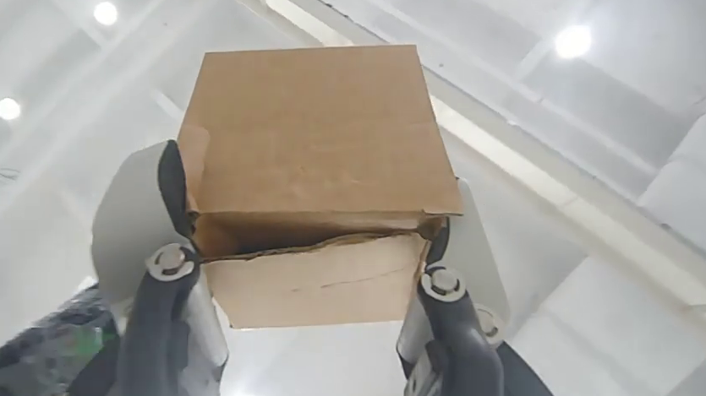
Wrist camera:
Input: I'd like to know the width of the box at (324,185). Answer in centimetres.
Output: Roughly 7.3 centimetres.
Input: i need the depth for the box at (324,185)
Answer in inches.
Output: Approximately 4.3 inches.
